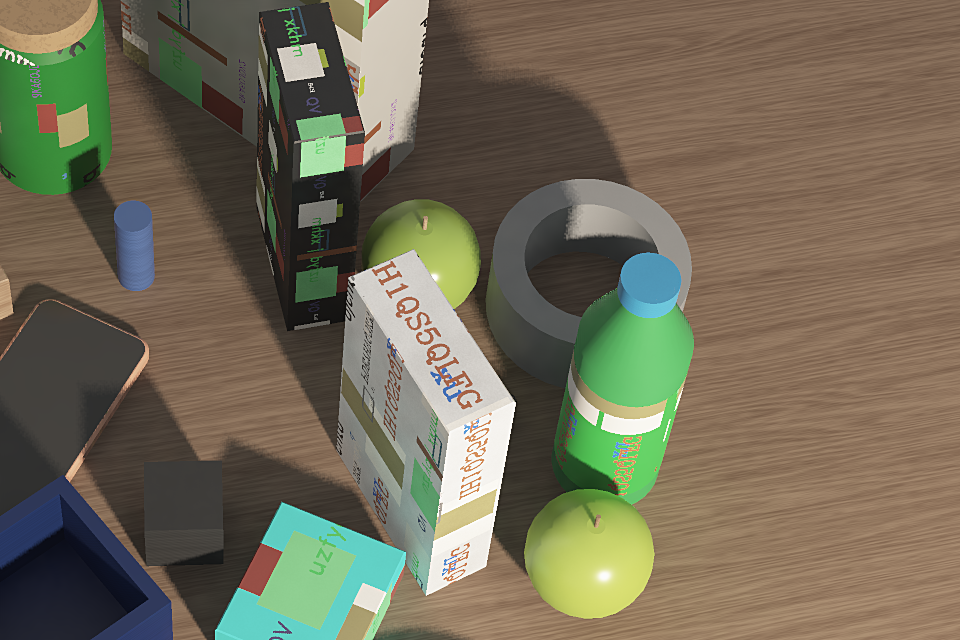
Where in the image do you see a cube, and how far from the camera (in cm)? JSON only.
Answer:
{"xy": [183, 513], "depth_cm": 134.8}

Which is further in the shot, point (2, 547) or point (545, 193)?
point (545, 193)

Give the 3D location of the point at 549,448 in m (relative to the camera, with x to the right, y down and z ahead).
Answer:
(0.038, 0.071, 1.433)

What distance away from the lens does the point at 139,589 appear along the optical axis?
1312mm

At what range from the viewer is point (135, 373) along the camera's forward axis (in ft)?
4.689

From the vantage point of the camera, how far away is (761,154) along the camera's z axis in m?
1.552

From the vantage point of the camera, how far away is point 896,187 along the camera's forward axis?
154.7 cm

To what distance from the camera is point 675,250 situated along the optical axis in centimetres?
145.2

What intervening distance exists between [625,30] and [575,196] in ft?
0.561

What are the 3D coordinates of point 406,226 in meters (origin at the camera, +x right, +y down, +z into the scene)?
(-0.040, -0.051, 1.431)

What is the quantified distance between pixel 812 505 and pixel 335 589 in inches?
10.73

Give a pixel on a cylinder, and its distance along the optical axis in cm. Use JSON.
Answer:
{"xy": [134, 245], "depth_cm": 142.7}

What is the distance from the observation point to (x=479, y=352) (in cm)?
125.7

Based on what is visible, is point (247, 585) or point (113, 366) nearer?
point (247, 585)

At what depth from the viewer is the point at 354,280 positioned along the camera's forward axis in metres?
1.273

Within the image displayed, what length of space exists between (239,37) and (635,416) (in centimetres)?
32.1

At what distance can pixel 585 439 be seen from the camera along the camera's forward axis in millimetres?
1364

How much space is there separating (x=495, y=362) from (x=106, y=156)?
255mm
